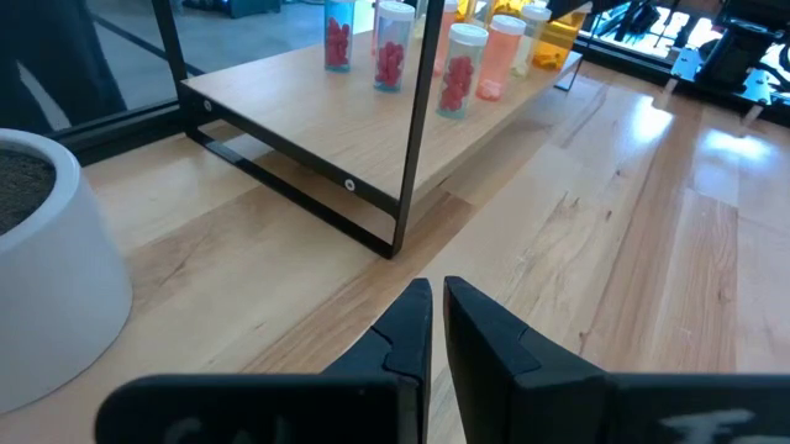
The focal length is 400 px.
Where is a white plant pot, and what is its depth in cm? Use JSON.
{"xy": [64, 278], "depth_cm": 14.3}
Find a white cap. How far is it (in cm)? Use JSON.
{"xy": [467, 35], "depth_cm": 24.8}
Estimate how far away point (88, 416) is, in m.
0.153
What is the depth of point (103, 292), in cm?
16.3
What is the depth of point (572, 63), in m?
0.433
